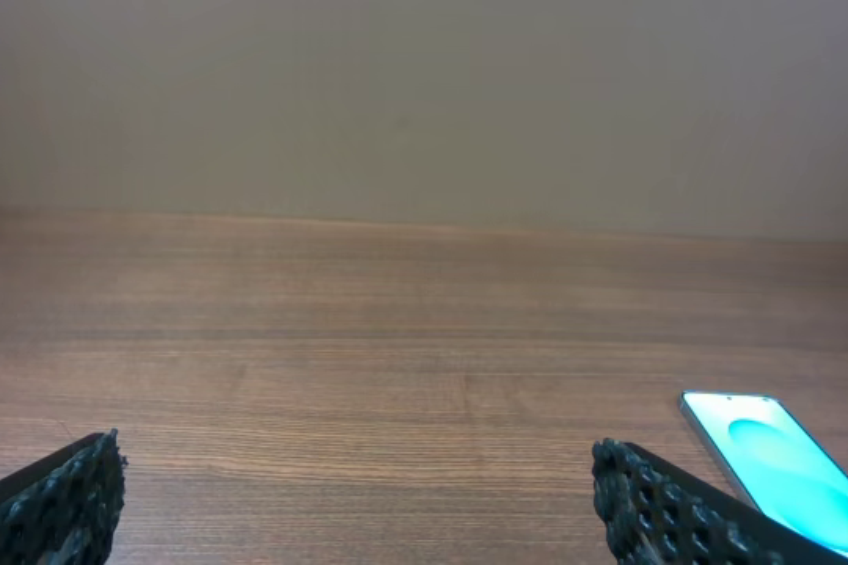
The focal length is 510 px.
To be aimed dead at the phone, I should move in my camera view down.
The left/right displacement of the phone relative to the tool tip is 10.1 in right.
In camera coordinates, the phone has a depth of 12.3 in.
